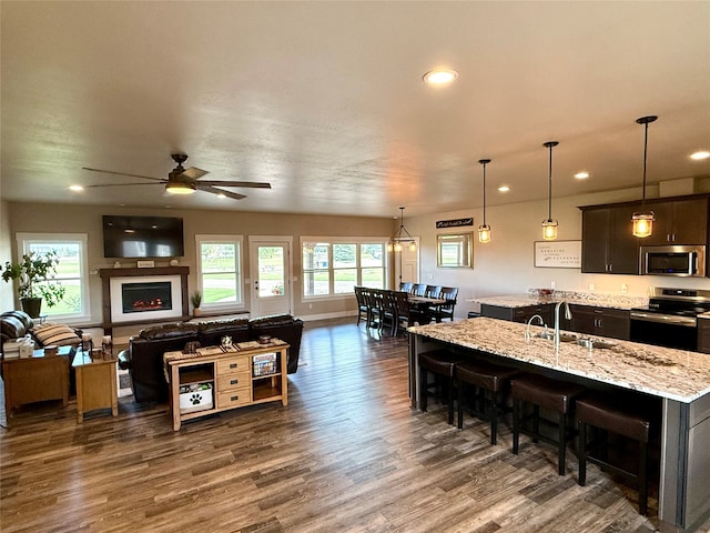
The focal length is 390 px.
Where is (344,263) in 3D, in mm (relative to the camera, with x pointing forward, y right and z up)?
(10438, -282, 74)

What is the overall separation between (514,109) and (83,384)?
186 inches

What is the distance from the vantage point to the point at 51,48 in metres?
1.84

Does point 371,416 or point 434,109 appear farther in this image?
point 371,416

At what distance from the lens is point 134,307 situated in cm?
770

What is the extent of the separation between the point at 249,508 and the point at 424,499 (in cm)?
119

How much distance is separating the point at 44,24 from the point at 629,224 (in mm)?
6819

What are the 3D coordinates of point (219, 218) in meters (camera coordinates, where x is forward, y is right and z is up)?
(8.61, -3.00, 1.07)

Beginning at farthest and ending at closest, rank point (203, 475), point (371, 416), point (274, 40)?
point (371, 416), point (203, 475), point (274, 40)

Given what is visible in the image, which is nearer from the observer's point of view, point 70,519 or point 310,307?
point 70,519

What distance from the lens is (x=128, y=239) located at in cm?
755

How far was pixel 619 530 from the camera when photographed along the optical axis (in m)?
2.35

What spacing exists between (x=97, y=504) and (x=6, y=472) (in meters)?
1.08

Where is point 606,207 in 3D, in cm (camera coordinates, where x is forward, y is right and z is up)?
(605, 390, 92)

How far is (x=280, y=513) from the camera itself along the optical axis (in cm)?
256

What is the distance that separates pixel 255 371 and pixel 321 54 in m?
3.32

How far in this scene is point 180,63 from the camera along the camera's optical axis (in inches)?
78.9

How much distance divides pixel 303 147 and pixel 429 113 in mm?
1300

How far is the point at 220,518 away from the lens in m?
2.53

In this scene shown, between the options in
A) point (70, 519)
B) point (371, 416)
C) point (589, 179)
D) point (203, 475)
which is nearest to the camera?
point (70, 519)

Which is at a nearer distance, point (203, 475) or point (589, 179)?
point (203, 475)

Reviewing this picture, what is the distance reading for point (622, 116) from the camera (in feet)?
9.37

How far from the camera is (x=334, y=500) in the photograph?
2.69 metres
